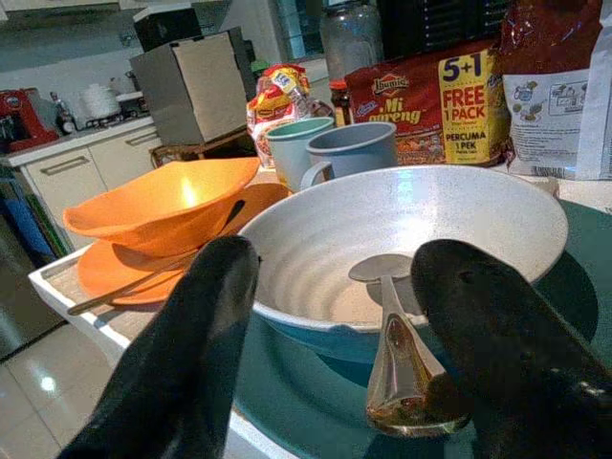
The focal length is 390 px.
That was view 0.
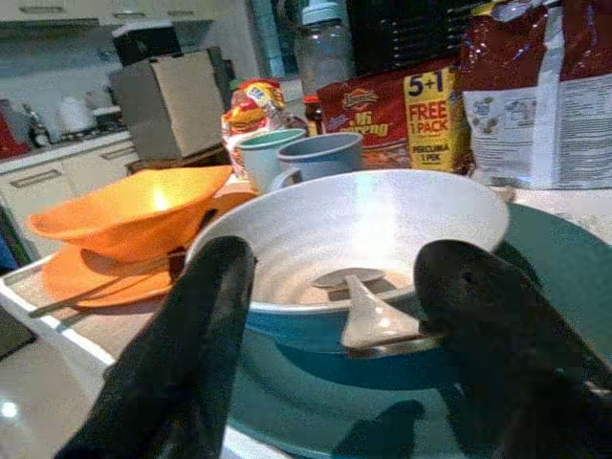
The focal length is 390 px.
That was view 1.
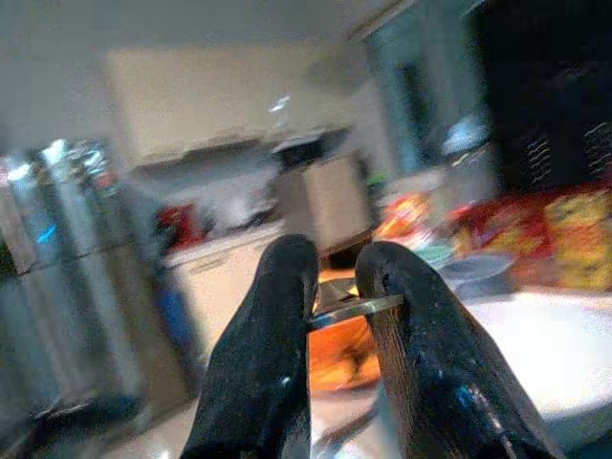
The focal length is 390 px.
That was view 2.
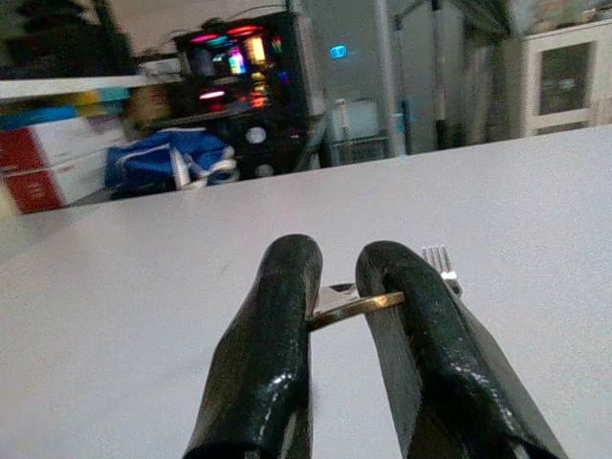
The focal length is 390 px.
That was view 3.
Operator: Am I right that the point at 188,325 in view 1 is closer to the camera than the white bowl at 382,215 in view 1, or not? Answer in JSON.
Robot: {"estimate": true}
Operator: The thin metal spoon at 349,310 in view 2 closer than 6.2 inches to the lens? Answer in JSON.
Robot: {"estimate": true}
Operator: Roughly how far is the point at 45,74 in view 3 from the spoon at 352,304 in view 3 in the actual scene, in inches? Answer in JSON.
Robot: {"estimate_in": 49.6}
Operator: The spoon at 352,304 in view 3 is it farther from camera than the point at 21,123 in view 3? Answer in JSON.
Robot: {"estimate": false}
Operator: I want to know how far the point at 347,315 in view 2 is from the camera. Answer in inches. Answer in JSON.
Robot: {"estimate_in": 2.8}
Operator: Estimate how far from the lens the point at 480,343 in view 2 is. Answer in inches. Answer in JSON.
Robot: {"estimate_in": 2.5}
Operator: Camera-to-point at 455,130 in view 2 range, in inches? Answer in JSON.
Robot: {"estimate_in": 26.7}
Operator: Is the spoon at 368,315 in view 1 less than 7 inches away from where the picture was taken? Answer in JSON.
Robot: {"estimate": true}
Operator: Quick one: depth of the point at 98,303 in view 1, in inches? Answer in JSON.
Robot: {"estimate_in": 11.4}
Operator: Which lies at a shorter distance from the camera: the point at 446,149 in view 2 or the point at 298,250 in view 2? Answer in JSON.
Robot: {"estimate": "point at 298,250 in view 2"}
